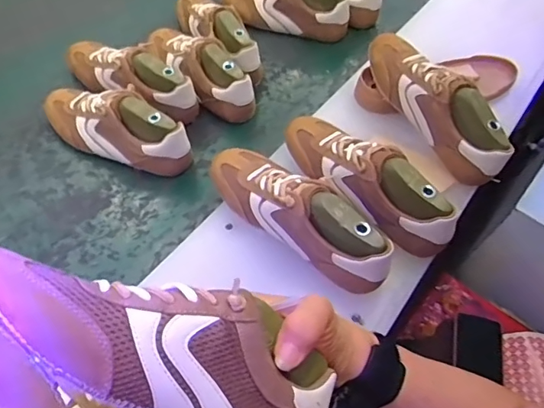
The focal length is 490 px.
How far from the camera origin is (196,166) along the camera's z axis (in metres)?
0.729

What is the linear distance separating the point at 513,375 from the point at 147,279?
580 mm

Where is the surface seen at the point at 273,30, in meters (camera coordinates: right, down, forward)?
(0.004, -0.331, 0.937)

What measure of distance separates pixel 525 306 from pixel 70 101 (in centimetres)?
84.4

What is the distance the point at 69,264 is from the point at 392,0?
90.5cm

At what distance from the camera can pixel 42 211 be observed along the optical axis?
2.174 feet

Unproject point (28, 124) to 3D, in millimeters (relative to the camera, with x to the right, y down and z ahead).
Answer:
(-371, -121, 750)

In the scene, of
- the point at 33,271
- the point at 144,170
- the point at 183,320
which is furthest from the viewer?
the point at 144,170

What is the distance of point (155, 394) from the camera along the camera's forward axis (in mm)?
264

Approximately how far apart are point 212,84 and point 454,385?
536mm

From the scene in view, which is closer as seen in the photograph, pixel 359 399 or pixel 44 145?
pixel 359 399

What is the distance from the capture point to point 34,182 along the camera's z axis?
0.690m

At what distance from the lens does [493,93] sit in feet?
2.513

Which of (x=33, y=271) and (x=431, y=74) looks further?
(x=431, y=74)

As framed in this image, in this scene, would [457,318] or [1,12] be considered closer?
[457,318]

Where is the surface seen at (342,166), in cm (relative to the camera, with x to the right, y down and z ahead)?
(8.2, -4.4, 57.3)

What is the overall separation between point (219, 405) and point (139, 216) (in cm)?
41.7

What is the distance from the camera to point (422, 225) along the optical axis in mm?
535

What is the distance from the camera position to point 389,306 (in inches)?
21.59

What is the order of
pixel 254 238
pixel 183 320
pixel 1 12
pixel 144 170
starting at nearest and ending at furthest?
pixel 183 320
pixel 254 238
pixel 144 170
pixel 1 12

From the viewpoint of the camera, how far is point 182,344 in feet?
0.893

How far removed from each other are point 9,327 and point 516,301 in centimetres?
89.1

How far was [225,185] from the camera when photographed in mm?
582
